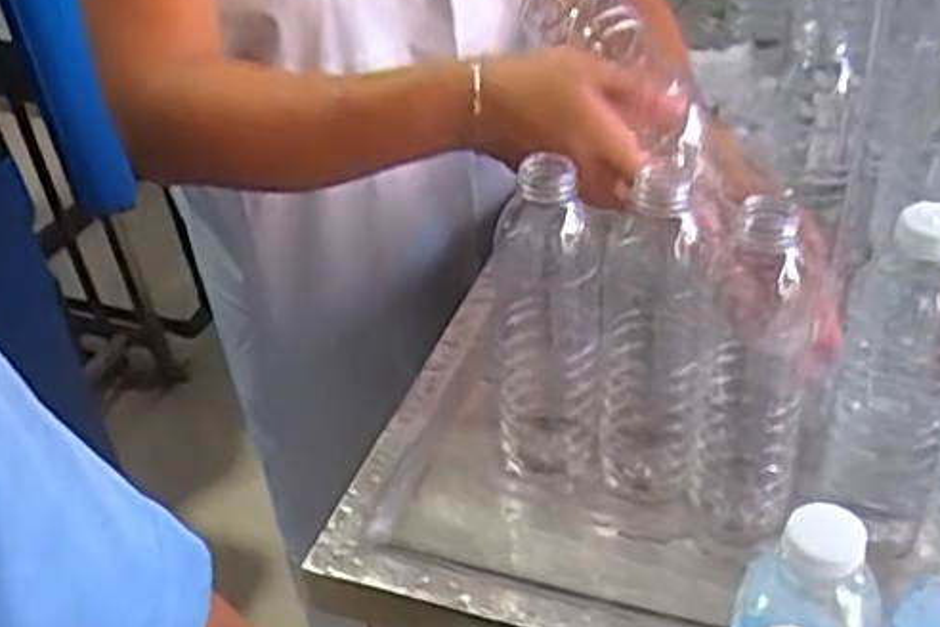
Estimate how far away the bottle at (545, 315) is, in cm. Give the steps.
Edges: (545, 153), (545, 478)
Physical span ≈ 19.2 cm
Apparent span = 478 - 153 = 325 px
Focal length ≈ 1080 px
Distance from the camera = focal length × physical span / apparent span = 1080 × 19.2 / 325 = 63.8 cm
